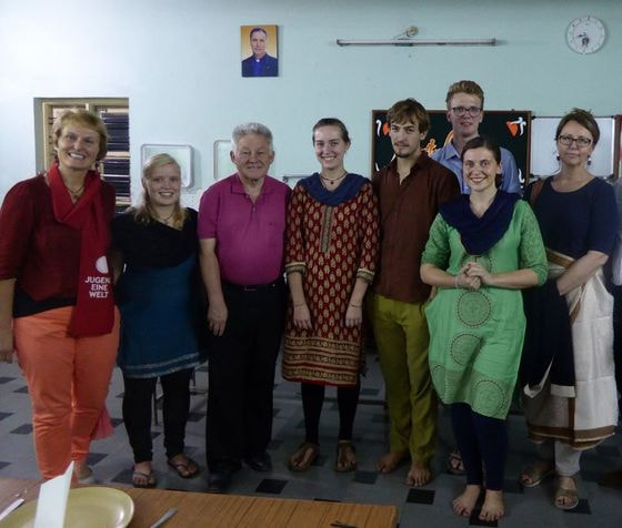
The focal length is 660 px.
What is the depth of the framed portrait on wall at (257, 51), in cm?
499.2
